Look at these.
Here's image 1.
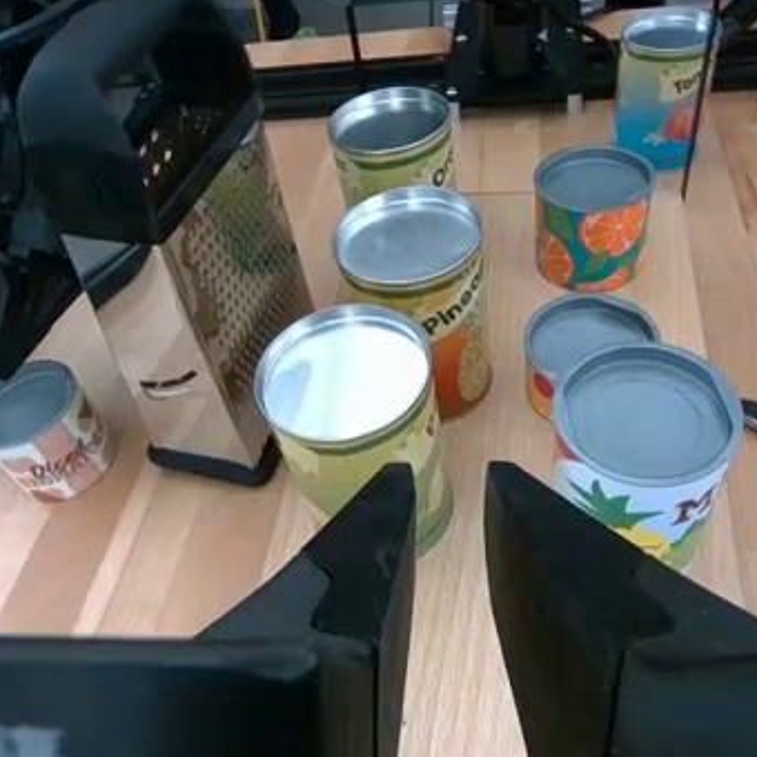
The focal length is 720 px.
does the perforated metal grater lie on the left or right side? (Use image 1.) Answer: Left
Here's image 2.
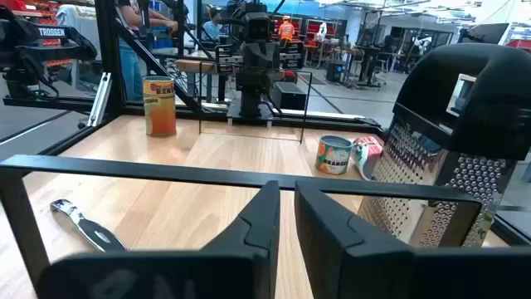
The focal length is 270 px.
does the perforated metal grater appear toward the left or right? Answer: Right
